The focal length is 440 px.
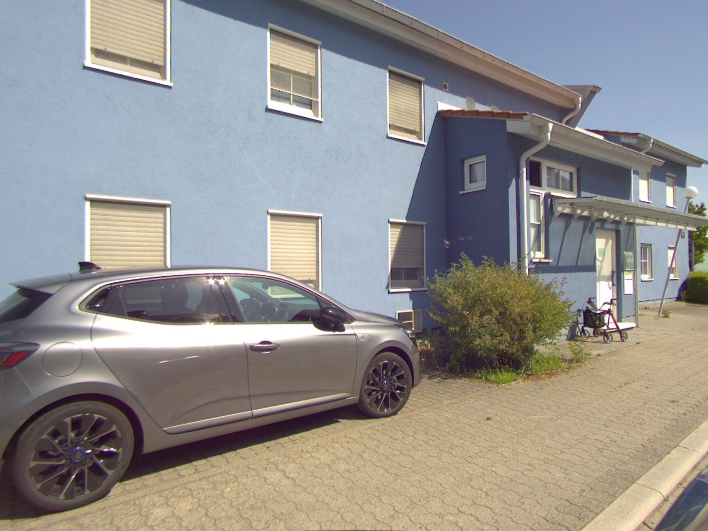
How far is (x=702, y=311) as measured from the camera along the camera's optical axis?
1337cm

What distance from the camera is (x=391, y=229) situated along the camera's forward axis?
812cm

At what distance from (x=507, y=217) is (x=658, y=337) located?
4176 millimetres

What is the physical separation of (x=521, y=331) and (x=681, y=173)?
1615 cm

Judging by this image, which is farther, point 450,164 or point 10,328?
point 450,164

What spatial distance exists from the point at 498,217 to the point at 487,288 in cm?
241

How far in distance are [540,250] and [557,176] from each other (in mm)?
1642

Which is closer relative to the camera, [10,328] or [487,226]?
[10,328]

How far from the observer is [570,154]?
8.86m

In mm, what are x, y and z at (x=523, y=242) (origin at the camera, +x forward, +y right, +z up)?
(7830, 3040, 395)

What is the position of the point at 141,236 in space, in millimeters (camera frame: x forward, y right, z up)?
(5663, -2731, 357)

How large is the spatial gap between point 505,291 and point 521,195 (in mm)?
2674

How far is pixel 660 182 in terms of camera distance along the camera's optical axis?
54.2 ft

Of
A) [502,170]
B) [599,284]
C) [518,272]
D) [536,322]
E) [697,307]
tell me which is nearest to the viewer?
[536,322]

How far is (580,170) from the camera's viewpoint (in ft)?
30.3

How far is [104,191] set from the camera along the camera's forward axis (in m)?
5.36

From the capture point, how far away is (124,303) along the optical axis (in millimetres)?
2959

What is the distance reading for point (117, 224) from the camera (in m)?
5.51

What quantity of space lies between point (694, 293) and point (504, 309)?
16.2m

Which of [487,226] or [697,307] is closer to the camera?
[487,226]

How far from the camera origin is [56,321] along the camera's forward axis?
271 cm

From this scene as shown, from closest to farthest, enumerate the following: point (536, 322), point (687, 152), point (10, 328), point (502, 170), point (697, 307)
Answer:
point (10, 328)
point (536, 322)
point (502, 170)
point (697, 307)
point (687, 152)

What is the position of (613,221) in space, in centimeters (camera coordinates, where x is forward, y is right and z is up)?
(996, 591, 97)
